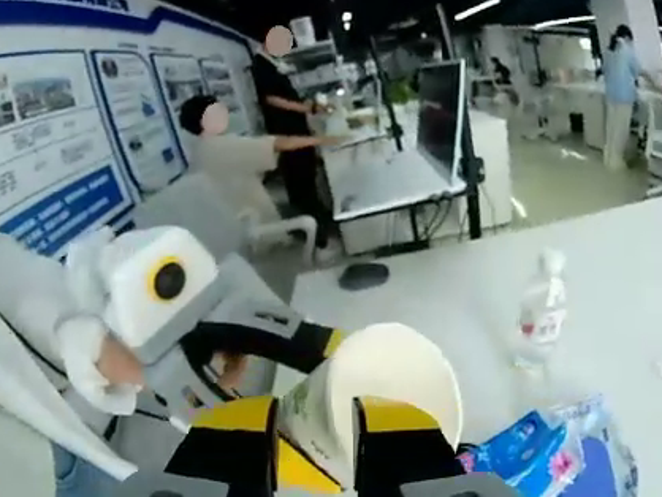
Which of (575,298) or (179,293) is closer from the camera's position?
(179,293)

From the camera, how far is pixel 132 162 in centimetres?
188.4

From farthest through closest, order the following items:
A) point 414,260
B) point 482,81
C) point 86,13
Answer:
point 482,81
point 86,13
point 414,260

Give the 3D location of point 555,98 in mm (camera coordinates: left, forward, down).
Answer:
(-3145, 3544, -2045)

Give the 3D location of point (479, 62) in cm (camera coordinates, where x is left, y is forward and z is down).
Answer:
(-238.6, 433.9, -291.5)

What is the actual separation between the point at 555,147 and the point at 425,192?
4019mm

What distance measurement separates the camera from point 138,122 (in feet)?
6.56

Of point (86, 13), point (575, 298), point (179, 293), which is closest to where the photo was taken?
point (179, 293)

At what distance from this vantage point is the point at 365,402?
10.4 cm

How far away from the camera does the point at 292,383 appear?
1.564 ft

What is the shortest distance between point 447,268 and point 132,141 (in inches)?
85.06

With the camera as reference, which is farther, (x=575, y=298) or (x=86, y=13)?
(x=86, y=13)

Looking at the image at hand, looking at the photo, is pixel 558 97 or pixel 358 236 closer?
pixel 358 236

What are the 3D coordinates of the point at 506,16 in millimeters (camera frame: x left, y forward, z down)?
(-2833, 3804, -3621)

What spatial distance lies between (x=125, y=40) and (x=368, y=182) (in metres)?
2.45

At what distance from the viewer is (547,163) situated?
3006 millimetres

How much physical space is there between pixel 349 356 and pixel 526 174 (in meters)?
3.47

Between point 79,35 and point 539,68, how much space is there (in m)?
5.49

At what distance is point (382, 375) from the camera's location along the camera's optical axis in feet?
0.40

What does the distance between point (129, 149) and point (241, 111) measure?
8.896 ft

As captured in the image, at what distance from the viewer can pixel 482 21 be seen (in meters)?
4.06

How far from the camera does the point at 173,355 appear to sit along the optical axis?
17.8cm

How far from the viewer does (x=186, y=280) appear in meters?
0.18
